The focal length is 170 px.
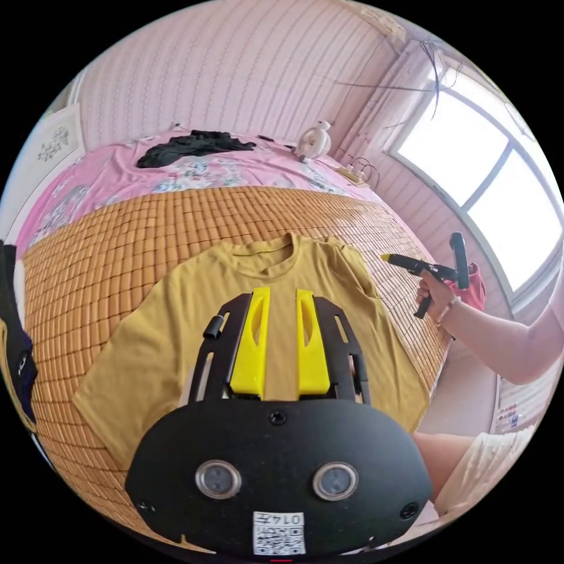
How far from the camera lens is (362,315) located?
0.424 meters

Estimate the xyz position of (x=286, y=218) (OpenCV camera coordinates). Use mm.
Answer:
(7, -242, 542)

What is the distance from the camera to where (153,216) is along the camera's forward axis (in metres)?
0.368

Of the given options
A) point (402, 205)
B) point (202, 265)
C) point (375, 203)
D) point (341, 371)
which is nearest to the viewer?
point (341, 371)

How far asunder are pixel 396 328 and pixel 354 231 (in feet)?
1.442

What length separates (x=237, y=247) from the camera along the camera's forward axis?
40.5 cm

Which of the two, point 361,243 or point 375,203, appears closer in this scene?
point 361,243

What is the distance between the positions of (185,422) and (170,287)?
0.311 meters

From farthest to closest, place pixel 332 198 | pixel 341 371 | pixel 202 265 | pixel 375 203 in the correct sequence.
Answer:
pixel 375 203 > pixel 332 198 > pixel 202 265 > pixel 341 371

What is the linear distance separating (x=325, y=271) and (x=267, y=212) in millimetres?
276

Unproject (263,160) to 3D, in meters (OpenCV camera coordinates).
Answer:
(-0.124, -0.759, 0.810)

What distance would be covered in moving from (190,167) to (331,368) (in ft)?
2.986

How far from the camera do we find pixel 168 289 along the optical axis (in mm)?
280

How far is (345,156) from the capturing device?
1808 mm

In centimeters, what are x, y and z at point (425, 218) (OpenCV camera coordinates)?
(162.3, -80.4, 138.4)

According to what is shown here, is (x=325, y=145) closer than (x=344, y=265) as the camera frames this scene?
No

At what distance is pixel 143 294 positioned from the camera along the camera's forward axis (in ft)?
0.859

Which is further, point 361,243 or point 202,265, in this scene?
point 361,243

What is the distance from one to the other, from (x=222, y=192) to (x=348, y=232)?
0.518 m

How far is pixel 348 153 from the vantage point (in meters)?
1.761

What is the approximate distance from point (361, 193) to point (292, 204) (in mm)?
858

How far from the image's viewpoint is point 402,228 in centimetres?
102.2

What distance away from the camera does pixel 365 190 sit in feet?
3.945
